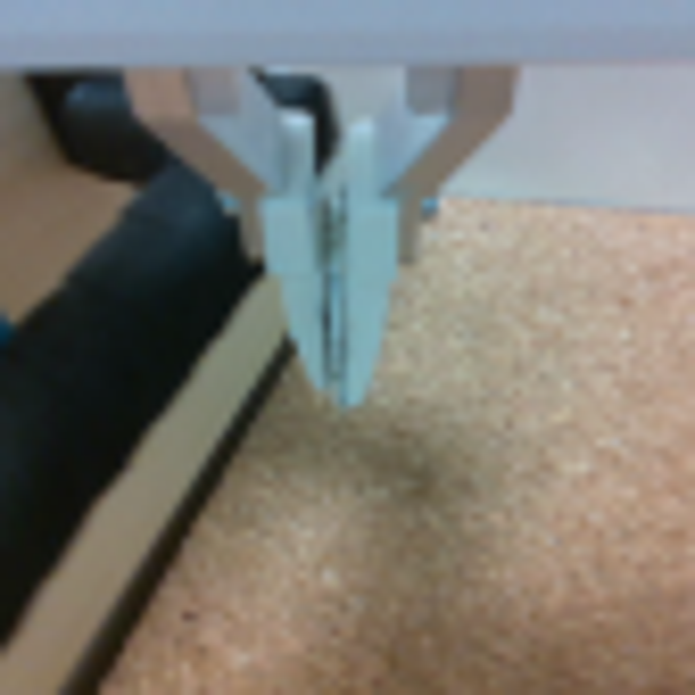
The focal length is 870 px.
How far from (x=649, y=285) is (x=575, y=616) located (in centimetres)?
14.6

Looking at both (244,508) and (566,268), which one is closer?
(244,508)

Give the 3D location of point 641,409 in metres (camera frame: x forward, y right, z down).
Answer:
(0.304, 0.099, 0.021)

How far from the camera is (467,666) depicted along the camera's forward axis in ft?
0.821

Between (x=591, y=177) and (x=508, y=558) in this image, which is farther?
(x=591, y=177)

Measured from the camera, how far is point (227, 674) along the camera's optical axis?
0.260 meters

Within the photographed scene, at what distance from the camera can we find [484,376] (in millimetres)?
328

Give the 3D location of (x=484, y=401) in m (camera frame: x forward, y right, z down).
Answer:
(0.319, 0.047, 0.019)

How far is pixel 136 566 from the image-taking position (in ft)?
0.918

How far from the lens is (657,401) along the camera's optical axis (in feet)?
1.000

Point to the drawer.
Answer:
(128, 351)

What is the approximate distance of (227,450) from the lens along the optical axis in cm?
31.8

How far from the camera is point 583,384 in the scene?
0.316 m

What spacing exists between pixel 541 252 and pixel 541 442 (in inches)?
3.99

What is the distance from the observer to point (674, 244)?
0.358 metres

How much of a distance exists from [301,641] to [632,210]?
0.231 m

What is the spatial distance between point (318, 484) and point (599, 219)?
173 mm
